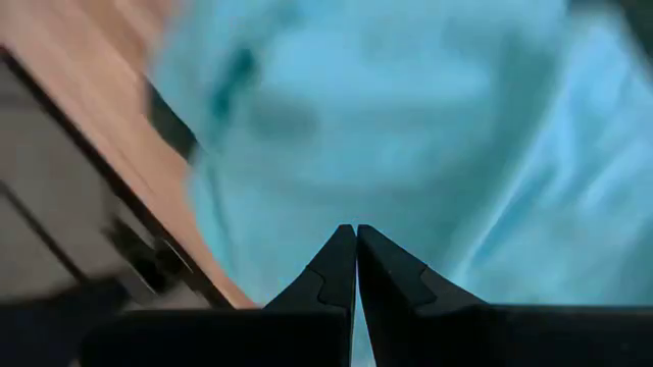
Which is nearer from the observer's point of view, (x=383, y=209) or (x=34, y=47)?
(x=383, y=209)

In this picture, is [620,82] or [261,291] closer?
[620,82]

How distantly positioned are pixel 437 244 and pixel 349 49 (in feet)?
0.496

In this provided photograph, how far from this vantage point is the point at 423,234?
24.0 cm

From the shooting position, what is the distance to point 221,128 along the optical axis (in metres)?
0.274

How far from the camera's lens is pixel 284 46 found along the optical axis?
0.243 metres

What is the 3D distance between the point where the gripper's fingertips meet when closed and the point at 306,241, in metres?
0.160

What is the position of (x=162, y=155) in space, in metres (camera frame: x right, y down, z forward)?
(-0.156, -0.028, 0.314)

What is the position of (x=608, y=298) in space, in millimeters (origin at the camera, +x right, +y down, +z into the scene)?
(183, 73, 212)

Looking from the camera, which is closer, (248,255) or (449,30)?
(449,30)

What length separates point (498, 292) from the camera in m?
0.232

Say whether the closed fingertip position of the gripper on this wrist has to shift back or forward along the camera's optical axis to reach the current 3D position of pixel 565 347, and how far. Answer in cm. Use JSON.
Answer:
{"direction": "back", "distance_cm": 7.4}

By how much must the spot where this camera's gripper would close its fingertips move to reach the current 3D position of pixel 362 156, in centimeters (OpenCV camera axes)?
(1.6, -3.9, 13.4)

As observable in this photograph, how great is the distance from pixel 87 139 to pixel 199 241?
6.51 inches

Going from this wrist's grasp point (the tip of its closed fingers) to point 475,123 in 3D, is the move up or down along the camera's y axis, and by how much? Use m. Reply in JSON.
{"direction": "up", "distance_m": 0.059}

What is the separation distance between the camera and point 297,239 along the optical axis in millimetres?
266

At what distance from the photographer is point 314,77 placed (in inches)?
9.46

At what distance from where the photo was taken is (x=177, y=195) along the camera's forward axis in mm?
318

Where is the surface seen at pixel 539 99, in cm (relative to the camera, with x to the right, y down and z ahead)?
(12.9, -5.2, 19.9)

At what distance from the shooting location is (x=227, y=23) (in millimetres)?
251

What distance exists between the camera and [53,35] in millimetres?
328

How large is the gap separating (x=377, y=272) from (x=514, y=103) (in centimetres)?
18.2

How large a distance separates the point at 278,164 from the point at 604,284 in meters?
0.238

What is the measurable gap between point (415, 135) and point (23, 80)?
419 mm

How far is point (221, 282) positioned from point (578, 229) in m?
0.294
